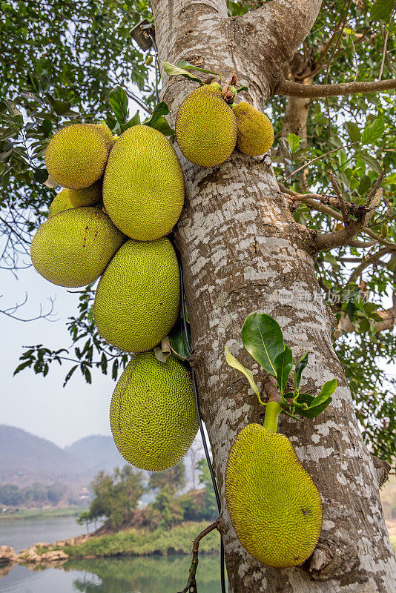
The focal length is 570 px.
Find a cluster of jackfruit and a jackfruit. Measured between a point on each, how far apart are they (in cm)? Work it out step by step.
Cluster of jackfruit: at (128, 272), depth ≈ 165.6 cm
Jackfruit: at (271, 498), depth ≈ 124.9 cm
Gap across the image ≈ 62.7 cm
Depth gap = 165.6 − 124.9 = 40.7 cm
Straight-line distance = √(gap across the image² + depth gap²) = √(62.7² + 40.7²) = 74.8 cm
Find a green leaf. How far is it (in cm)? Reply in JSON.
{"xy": [262, 339], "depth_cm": 138.1}
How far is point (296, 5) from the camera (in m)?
1.97
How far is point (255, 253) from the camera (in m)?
1.52
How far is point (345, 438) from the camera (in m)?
1.37
